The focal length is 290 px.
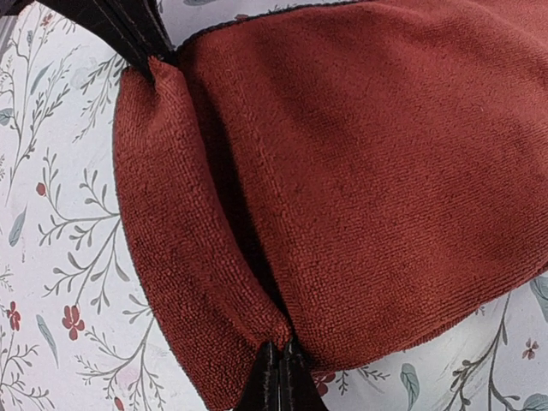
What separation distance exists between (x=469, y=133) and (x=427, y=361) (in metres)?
0.09

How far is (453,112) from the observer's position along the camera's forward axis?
9.5cm

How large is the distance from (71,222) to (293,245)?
11.6 centimetres

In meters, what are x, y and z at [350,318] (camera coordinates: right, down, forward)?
(0.023, 0.036, 0.084)

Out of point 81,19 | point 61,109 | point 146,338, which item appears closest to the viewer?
point 81,19

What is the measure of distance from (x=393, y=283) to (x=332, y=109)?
6.4 cm

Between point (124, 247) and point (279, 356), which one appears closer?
point (279, 356)

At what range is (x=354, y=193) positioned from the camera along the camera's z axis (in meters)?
0.09

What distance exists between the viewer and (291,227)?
0.09 m

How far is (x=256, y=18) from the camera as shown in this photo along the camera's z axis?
0.380ft

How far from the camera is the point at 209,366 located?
8.6 centimetres

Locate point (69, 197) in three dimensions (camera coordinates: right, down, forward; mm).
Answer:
(-109, -3, 128)

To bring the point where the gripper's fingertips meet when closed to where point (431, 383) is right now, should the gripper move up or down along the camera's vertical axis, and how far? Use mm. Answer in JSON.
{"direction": "down", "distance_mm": 22}

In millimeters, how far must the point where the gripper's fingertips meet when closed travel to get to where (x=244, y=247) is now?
40

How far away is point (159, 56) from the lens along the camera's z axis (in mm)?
105

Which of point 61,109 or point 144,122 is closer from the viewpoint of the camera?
point 144,122

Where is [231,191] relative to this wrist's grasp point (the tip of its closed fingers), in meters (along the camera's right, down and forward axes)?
(-0.016, -0.056, 0.006)

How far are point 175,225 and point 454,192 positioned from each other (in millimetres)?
97

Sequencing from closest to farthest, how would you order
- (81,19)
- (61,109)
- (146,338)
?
(81,19) → (146,338) → (61,109)

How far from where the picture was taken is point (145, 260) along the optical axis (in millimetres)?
95

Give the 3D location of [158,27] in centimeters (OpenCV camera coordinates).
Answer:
(-4.8, -7.2, 9.9)

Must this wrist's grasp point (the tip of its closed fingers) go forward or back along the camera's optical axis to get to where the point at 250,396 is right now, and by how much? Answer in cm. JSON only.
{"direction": "back", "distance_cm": 3.3}

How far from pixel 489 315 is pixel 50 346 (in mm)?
221

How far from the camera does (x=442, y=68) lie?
0.324 ft

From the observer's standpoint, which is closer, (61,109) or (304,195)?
(304,195)

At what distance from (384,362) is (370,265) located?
46 millimetres

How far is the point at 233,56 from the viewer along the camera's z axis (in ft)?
0.36
